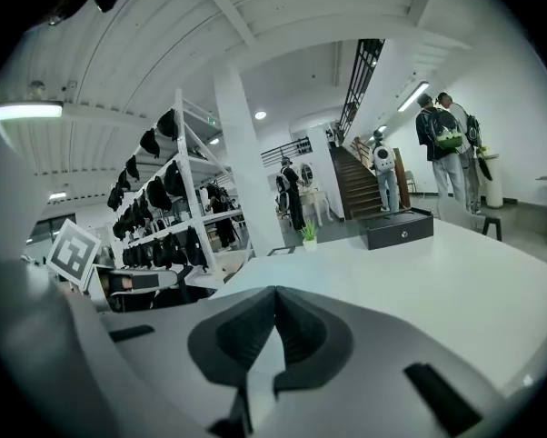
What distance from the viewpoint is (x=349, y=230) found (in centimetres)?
229.8

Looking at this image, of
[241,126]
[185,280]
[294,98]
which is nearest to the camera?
[185,280]

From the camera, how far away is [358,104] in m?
3.078

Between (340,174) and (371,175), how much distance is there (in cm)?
178.7

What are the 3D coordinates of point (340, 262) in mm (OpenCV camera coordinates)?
(208, 135, 392)

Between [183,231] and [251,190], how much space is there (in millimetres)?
629

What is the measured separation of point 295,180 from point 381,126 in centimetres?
375.3

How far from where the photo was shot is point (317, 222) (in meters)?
3.210

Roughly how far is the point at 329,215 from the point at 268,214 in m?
2.345

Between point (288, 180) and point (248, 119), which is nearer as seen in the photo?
point (248, 119)

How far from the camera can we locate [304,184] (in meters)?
3.236

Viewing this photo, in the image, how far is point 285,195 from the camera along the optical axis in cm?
304.3

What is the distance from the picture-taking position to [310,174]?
3404 millimetres

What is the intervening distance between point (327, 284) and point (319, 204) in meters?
2.946

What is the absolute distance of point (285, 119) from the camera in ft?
18.739

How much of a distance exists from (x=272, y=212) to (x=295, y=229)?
208.6 centimetres

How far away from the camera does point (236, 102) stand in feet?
3.695

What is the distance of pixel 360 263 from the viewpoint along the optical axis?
1.148 feet

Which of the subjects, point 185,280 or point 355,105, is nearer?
point 185,280

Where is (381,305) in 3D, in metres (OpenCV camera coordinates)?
(0.203, 0.164, 0.192)

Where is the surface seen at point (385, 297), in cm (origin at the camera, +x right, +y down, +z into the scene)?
(22.4, 15.7, 20.4)

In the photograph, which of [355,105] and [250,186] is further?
[355,105]

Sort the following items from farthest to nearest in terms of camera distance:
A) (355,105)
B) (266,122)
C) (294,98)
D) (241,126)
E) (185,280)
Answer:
(266,122)
(294,98)
(355,105)
(241,126)
(185,280)
